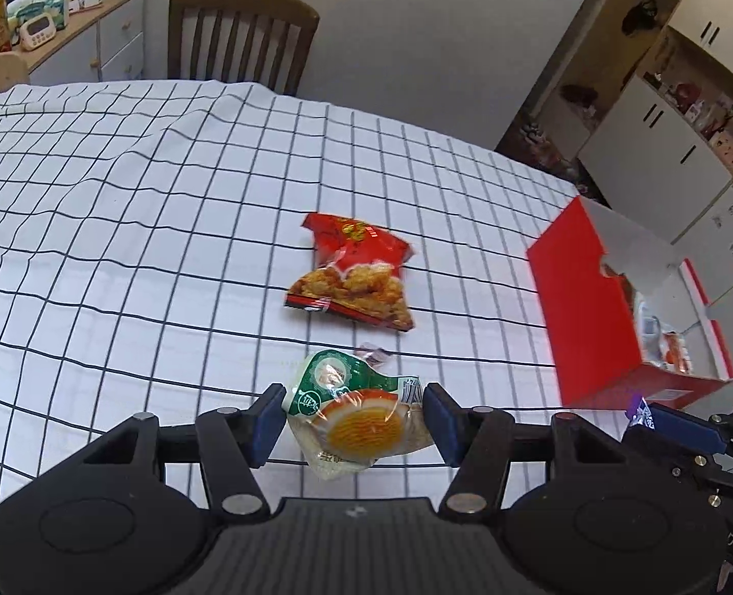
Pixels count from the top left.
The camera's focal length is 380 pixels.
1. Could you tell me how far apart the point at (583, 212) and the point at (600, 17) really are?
It comes to 292.2cm.
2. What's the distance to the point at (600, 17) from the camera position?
184.9cm.
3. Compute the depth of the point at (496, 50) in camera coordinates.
Looks like 99.9cm.
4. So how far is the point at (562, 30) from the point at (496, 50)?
Around 26.1cm.
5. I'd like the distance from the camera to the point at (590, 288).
About 33.5cm.
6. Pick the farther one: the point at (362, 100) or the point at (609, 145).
The point at (609, 145) is the farther one.
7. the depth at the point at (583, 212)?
The camera is 35.8cm from the point at (583, 212).
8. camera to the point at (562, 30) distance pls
Approximately 91.1cm.
